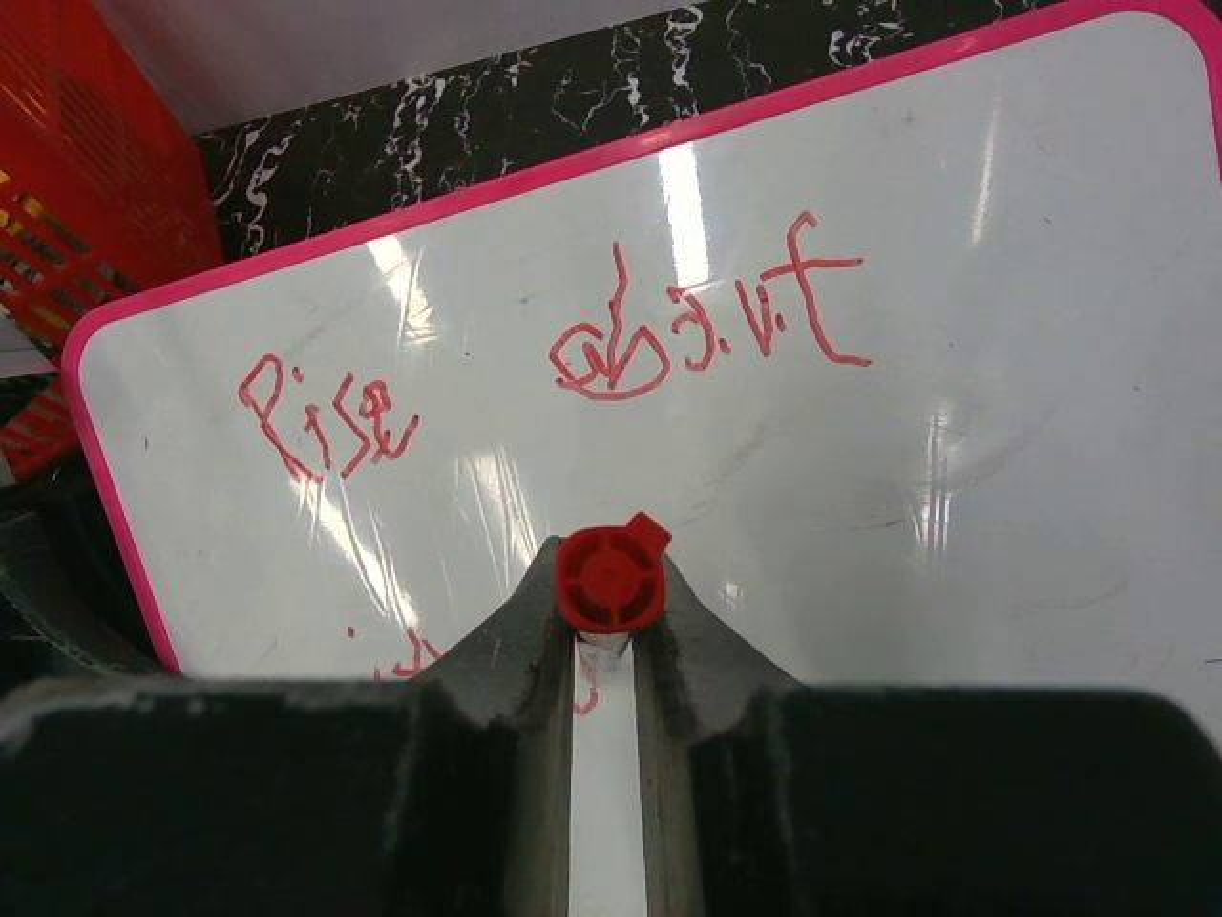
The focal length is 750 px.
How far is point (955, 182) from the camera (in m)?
0.196
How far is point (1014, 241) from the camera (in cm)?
19.6
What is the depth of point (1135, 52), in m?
0.182
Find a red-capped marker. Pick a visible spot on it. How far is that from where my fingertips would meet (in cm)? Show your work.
Where the fingertips would meet: pixel (609, 564), depth ≈ 14.9 cm
Red-capped marker: pixel (611, 577), depth ≈ 10.0 cm
Forward = object depth - fingertip depth = 10.0 - 14.9 = -4.9 cm
Right of the fingertips ≈ 0.1 cm
Down from the fingertips ≈ -0.5 cm
Total distance = √(forward² + right² + down²) = √((-4.9)² + 0.1² + (-0.5)²) = 4.9 cm
